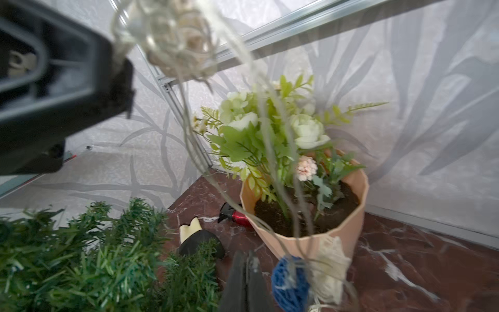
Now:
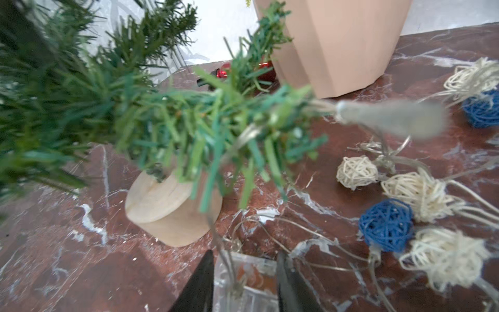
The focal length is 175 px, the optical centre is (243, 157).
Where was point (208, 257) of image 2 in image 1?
on the gripper
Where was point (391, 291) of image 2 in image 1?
out of view
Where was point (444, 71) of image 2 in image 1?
[390, 284]
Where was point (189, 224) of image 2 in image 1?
out of view
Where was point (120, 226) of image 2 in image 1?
out of view
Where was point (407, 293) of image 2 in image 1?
out of view
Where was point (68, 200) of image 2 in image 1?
out of view
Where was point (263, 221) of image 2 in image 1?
out of view
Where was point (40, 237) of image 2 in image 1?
out of view
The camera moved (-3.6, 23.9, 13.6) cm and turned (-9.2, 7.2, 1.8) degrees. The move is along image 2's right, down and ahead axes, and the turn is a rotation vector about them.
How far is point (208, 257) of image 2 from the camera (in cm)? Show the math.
Same point in image 1: it moves with the camera, so can't triangulate
Estimated depth ≈ 8.6 cm
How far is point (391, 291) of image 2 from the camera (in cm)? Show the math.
Same point in image 1: out of view, so can't triangulate
Estimated depth ≈ 10.9 cm
